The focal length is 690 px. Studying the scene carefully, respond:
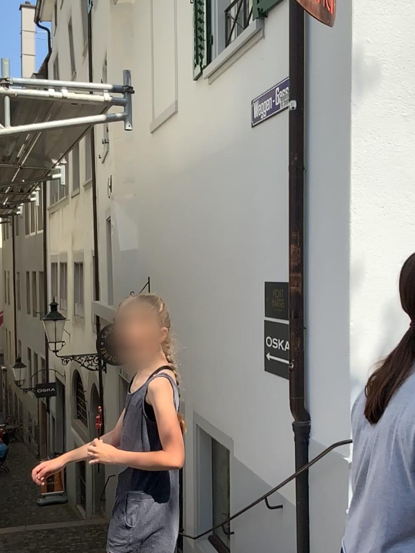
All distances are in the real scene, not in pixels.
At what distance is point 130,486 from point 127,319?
1.86 ft

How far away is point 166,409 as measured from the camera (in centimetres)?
232

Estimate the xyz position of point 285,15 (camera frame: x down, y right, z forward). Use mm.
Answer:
(-1829, 548, 4902)

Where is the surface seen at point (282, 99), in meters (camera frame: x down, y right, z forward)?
(-1.25, 0.53, 4.91)

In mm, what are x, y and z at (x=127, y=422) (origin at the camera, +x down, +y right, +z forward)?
(497, -273, 2347)

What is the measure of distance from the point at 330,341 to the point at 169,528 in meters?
2.19

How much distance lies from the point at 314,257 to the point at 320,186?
0.45 metres

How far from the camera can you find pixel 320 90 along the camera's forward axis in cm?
428

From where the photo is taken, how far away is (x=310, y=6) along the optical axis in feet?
13.5

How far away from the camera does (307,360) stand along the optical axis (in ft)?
14.7

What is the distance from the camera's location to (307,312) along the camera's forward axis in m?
4.47

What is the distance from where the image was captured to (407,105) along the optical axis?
408 centimetres

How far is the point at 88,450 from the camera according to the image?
7.95 feet

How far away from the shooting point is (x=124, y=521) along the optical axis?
2331mm

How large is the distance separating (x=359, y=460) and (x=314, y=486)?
3.15 m

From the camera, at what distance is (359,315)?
412cm
